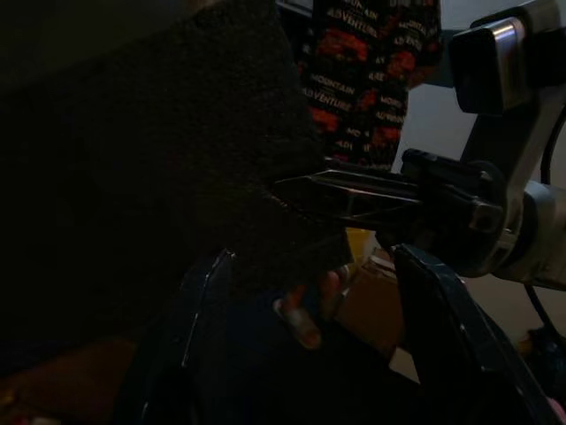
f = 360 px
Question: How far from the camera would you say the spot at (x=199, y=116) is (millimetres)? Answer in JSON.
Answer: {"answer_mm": 153}

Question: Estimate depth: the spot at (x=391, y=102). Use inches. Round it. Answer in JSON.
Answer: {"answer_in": 37}

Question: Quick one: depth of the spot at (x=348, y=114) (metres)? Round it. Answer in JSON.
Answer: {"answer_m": 0.95}

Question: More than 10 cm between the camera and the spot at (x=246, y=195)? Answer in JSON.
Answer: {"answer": true}

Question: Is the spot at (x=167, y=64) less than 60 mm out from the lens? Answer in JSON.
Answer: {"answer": false}

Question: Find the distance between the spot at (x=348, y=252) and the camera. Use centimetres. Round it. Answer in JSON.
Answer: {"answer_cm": 18}

